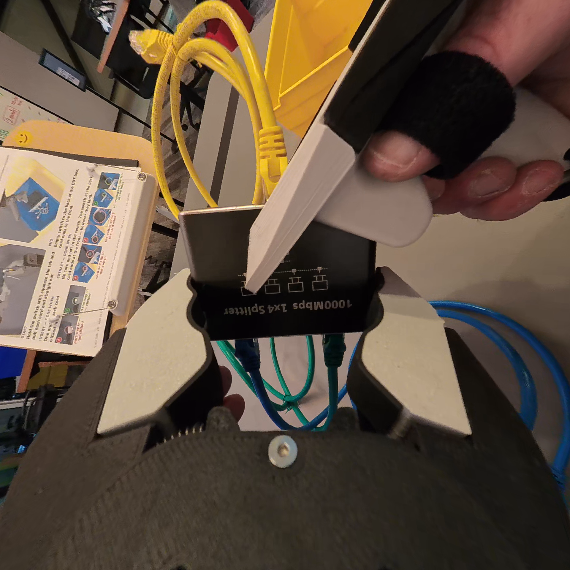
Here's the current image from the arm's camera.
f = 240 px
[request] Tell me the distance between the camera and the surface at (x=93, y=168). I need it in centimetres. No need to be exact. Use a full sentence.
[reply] In camera coordinates, the surface at (x=93, y=168) has a depth of 36 centimetres.
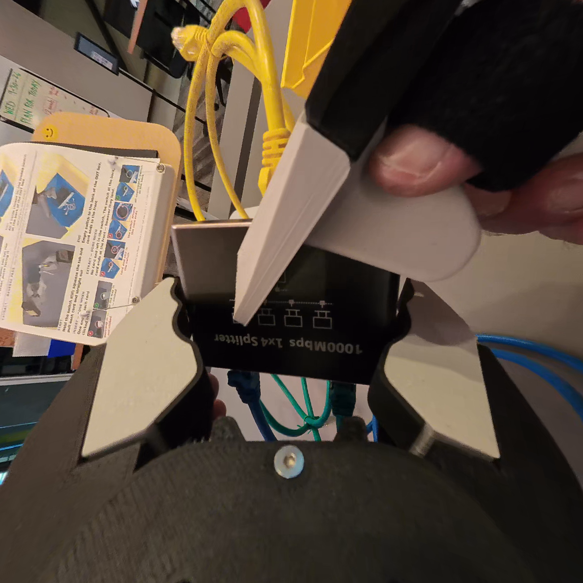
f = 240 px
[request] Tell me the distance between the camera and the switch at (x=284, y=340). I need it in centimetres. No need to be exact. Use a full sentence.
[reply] In camera coordinates, the switch at (x=284, y=340) has a depth of 9 centimetres.
